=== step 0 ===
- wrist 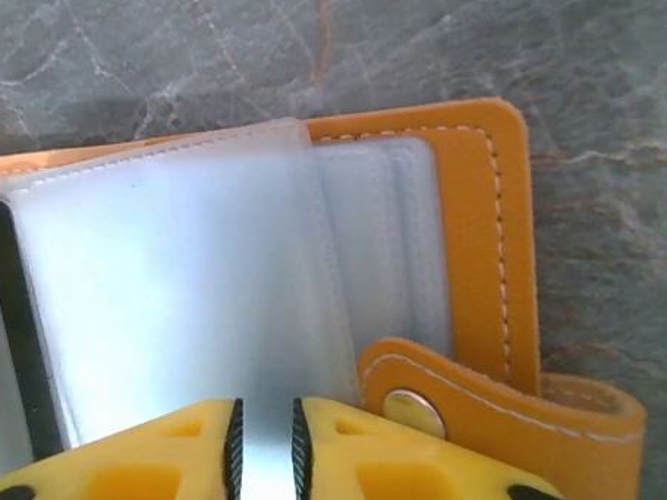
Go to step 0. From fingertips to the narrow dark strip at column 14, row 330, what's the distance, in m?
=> Approximately 0.055 m.
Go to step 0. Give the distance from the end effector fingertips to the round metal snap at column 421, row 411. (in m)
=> The gap is 0.027 m.
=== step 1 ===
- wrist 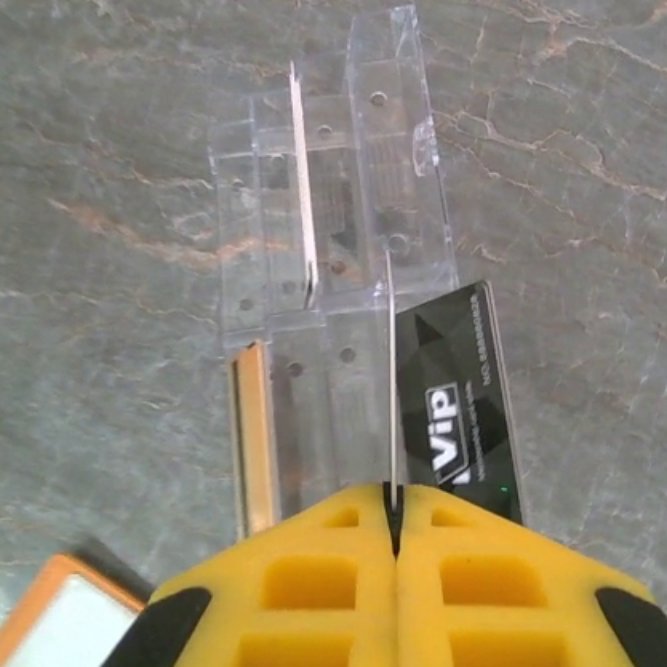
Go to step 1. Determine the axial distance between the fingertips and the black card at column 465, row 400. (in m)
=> Approximately 0.090 m.
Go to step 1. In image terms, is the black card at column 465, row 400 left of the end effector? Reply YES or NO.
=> NO.
